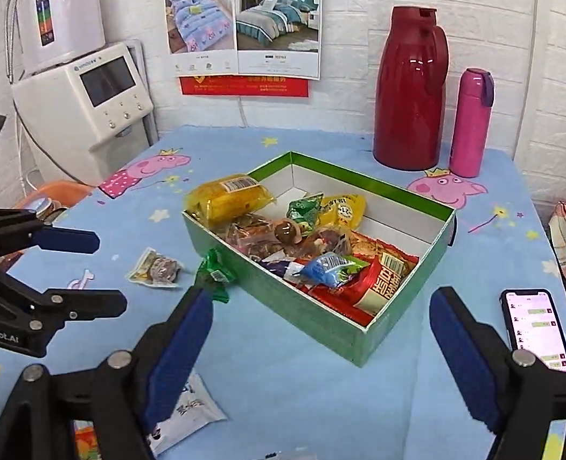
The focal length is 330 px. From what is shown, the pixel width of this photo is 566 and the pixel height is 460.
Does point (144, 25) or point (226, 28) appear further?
point (144, 25)

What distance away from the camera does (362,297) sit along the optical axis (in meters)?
0.307

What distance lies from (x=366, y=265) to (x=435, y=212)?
0.147 meters

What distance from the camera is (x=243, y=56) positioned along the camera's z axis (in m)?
0.679

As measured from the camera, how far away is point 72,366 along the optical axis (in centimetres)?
31.9

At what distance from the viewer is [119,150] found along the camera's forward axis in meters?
0.839

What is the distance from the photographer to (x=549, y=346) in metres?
0.254

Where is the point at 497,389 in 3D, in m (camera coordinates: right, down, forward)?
(0.051, 0.041, 0.062)

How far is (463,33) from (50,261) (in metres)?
0.877

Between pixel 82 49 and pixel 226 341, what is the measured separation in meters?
0.800

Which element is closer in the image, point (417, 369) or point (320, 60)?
point (417, 369)

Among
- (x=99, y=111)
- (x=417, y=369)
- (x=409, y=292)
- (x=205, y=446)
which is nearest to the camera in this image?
(x=205, y=446)

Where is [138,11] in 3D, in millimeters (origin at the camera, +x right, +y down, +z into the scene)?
(-418, -580, 700)

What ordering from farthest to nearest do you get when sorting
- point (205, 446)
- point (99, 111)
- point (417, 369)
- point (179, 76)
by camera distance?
point (179, 76) > point (99, 111) > point (417, 369) > point (205, 446)

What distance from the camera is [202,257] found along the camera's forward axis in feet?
1.483

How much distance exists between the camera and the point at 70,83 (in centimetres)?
62.5

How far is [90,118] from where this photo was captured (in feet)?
2.232

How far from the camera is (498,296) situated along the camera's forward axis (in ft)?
1.086

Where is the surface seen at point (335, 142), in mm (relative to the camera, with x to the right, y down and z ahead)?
(112, -190, 698)

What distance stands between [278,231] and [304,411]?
0.668 ft

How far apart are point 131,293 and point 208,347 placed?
148mm

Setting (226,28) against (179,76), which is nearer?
(226,28)

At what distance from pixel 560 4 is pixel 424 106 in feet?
1.297
